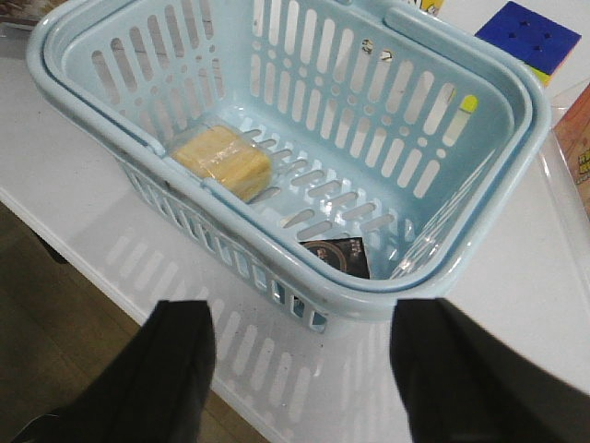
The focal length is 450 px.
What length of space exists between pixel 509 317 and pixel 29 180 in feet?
1.581

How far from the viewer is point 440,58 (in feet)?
1.117

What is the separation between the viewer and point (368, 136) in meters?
0.436

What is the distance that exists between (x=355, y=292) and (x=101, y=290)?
277 millimetres

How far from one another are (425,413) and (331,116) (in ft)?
1.273

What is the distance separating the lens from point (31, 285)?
1.218 metres

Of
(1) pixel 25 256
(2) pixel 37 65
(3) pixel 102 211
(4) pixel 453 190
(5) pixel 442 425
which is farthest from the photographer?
(1) pixel 25 256

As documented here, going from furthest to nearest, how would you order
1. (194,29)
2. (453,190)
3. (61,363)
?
(61,363) > (194,29) > (453,190)

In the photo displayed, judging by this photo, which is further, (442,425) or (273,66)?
(273,66)

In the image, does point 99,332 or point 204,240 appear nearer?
point 204,240

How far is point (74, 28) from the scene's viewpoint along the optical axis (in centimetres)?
31.7

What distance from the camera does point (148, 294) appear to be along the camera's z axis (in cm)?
40.8

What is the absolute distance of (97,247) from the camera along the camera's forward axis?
1.406 ft

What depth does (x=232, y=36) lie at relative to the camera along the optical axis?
0.445 meters

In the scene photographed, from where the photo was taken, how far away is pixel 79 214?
1.460ft

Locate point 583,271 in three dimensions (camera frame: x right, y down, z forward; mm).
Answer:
(284, 59, 447)

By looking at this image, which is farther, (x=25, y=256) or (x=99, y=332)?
(x=25, y=256)

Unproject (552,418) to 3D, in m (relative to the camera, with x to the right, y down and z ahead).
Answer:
(0.038, 0.030, 0.067)

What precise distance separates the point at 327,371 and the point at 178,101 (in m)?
0.287

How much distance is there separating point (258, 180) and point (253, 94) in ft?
0.396

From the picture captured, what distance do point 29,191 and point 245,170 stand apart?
8.76 inches

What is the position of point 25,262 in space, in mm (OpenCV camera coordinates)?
(-729, 141, 1251)

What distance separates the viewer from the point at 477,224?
248 millimetres
